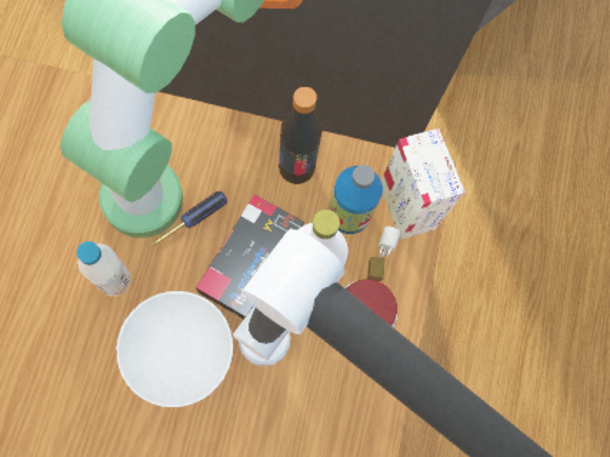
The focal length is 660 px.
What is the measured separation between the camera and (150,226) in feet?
3.29

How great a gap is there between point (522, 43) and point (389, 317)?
1481 mm

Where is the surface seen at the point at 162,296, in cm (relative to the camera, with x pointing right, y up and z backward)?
(-20.9, -10.0, -94.8)

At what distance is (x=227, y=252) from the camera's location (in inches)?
39.25

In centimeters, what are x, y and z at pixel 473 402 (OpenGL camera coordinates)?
(13.8, -14.3, -54.2)

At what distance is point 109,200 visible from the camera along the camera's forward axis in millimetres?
1013

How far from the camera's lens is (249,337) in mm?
849

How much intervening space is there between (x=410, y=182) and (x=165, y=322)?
418 mm

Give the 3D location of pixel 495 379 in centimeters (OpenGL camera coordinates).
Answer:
(50.5, -40.4, -176.4)

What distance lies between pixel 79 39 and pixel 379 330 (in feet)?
1.49

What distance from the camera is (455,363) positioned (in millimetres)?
1771

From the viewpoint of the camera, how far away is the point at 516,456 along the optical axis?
54.0cm

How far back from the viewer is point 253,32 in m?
1.47

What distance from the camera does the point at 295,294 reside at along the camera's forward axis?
51.0 centimetres

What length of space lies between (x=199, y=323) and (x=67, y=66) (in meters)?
1.31

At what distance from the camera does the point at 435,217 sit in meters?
0.99
